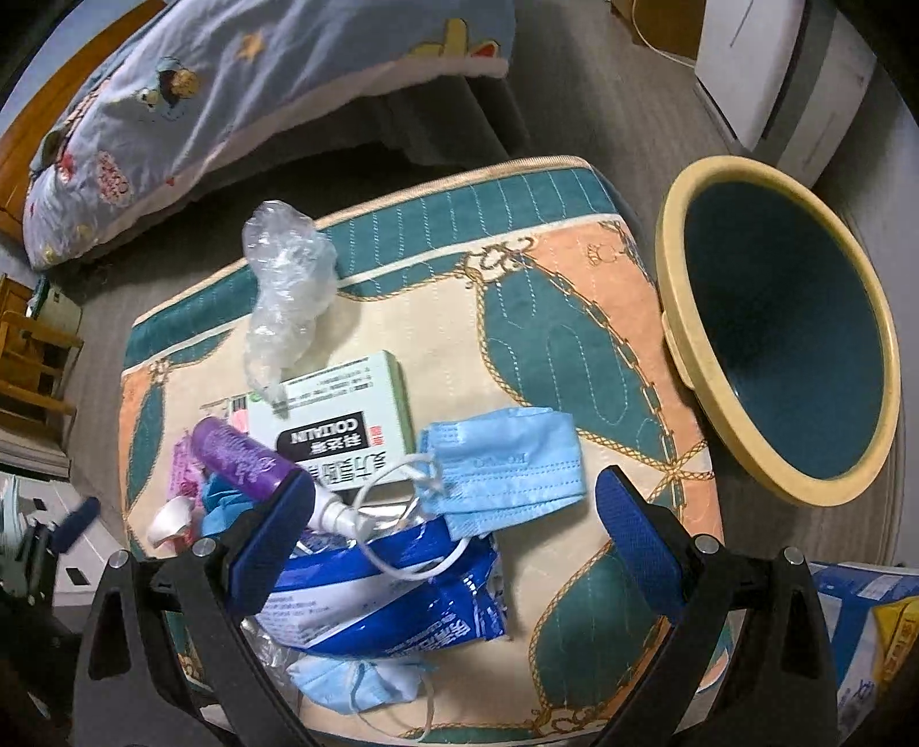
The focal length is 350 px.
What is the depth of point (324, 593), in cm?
13.0
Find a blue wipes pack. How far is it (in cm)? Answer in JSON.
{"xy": [391, 598], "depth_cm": 14.1}
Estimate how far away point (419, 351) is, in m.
0.209
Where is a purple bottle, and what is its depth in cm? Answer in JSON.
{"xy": [242, 463], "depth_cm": 16.1}
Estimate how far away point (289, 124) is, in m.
0.306
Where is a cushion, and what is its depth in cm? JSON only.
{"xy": [575, 299], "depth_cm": 19.7}
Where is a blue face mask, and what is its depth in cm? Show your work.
Position in the image: (506, 466)
Edge pixels: (487, 413), (510, 526)
Size in the image = √((510 - 487)² + (526 - 413)²) = 115 px
True size ≈ 5.0 cm
Distance = focal length × true size / size in the image = 350 × 5.0 / 115 = 15.2 cm
